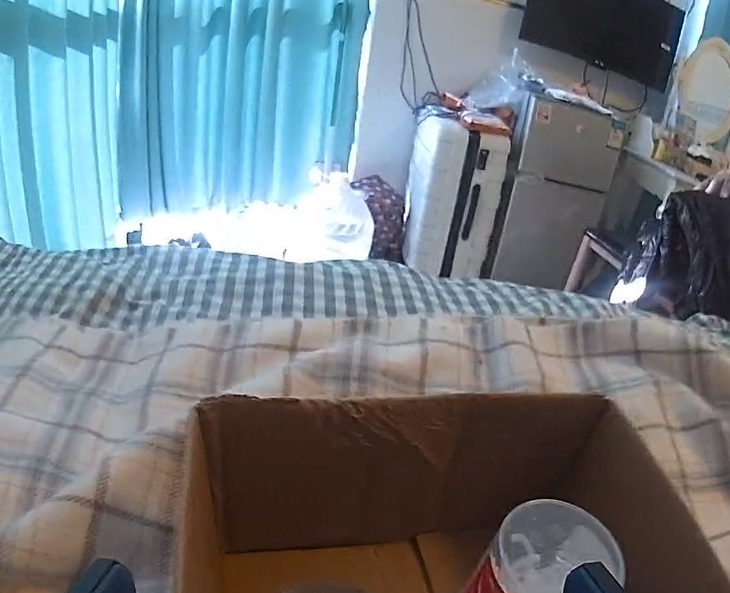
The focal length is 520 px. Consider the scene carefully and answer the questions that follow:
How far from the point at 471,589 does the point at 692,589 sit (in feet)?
0.35

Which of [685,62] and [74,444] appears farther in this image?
[685,62]

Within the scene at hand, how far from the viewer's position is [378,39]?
188.5cm

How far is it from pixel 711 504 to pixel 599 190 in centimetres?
175.0

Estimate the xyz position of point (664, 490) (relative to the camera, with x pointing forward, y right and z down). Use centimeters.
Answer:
(20.5, 14.4, 8.4)

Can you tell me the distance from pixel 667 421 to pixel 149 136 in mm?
2111

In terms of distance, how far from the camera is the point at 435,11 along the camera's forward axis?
1.82 meters

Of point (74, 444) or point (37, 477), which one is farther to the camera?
point (74, 444)

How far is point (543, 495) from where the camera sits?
28.1cm

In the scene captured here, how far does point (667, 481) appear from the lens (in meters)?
0.20

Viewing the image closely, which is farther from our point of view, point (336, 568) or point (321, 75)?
point (321, 75)

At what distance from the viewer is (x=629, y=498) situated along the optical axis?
0.741ft

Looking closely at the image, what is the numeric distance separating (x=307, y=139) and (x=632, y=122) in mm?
1388

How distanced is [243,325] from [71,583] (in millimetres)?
256

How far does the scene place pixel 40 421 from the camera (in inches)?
10.75

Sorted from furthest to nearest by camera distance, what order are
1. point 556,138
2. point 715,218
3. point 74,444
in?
point 556,138 → point 715,218 → point 74,444

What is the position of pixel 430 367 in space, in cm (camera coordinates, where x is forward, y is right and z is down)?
(38.9, 5.0, 5.3)

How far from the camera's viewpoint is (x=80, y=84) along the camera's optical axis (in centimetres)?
138.3

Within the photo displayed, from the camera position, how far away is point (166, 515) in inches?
9.42

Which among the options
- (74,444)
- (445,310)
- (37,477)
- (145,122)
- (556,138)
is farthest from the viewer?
(145,122)

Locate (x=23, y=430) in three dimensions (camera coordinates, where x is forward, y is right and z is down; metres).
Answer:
(0.259, -0.208, 0.070)

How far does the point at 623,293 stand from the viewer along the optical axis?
121.4 centimetres

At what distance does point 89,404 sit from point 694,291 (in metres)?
1.36
